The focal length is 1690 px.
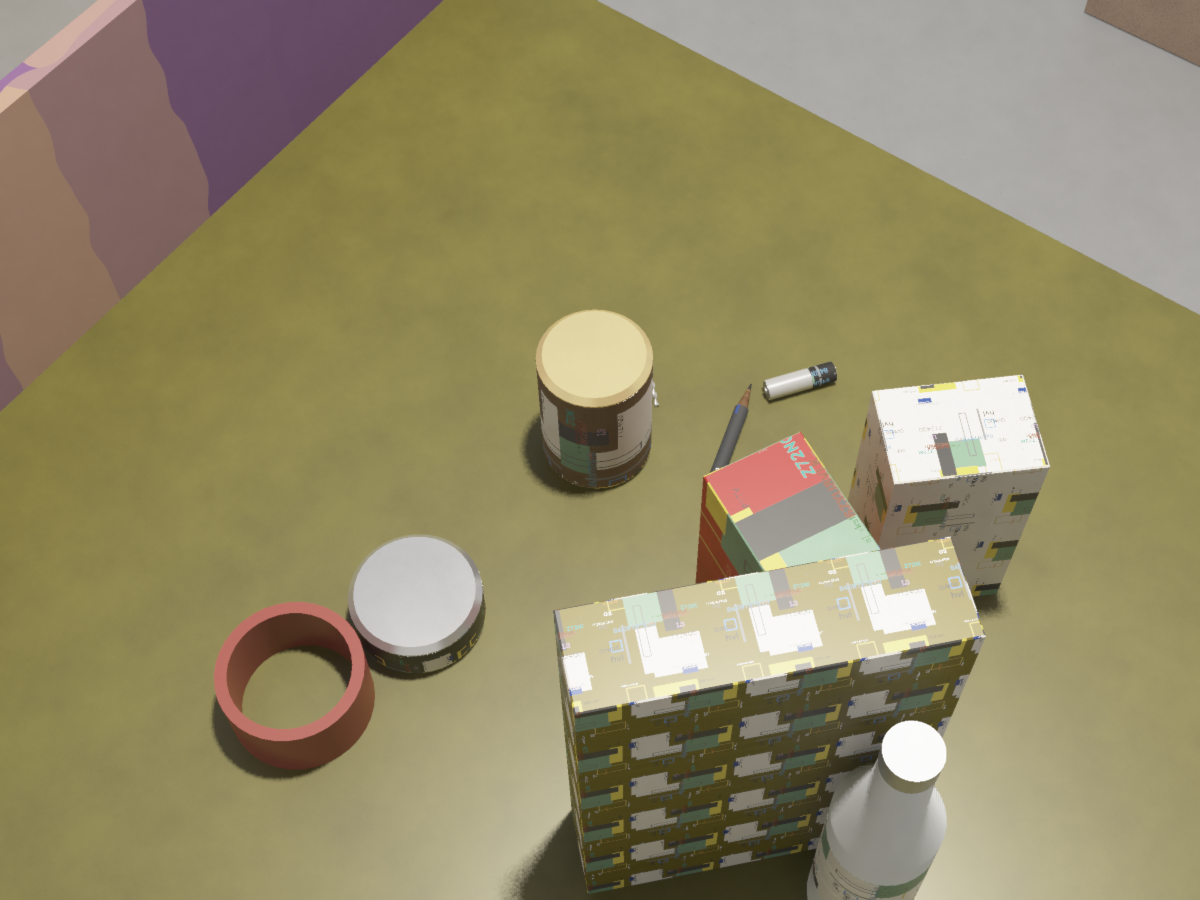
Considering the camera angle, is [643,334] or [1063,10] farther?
[1063,10]

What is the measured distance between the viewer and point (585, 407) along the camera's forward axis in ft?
3.430

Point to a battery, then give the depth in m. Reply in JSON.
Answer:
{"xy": [799, 380], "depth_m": 1.162}

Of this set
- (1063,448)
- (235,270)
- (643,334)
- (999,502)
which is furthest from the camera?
(235,270)

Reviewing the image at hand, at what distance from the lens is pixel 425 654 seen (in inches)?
41.05

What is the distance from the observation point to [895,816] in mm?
829

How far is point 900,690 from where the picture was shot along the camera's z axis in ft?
2.655

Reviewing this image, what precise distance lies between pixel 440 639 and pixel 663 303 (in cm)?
31.6

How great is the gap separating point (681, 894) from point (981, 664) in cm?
24.2

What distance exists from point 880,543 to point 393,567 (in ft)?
1.001

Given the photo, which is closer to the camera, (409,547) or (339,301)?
(409,547)

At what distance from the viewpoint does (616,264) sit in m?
1.233

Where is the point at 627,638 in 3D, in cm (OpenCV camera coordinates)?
(1.3, 8.6, 77.4)

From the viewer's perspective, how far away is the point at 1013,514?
0.997 metres

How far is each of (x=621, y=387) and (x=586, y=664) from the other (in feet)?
1.021

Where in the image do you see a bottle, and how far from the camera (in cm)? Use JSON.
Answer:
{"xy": [883, 822], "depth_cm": 83.7}

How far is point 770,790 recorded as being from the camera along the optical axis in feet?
2.947

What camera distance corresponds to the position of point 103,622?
3.580 ft

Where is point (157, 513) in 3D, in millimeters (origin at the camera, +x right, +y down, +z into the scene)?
(-297, 43, 1132)
